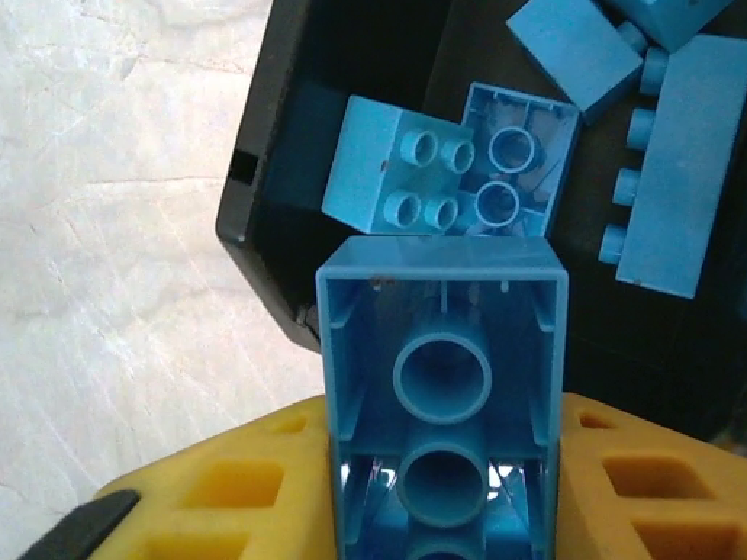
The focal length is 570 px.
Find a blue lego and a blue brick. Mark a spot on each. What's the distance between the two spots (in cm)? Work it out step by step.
Blue lego: at (446, 327), depth ≈ 7.5 cm
Blue brick: at (591, 58), depth ≈ 14.5 cm
Gap across the image ≈ 6.7 cm
Depth gap = 14.5 − 7.5 = 7.0 cm
Straight-line distance = √(gap across the image² + depth gap²) = √(6.7² + 7.0²) = 9.7 cm
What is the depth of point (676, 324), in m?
0.168
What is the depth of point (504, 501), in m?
0.081
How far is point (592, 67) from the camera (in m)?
0.145
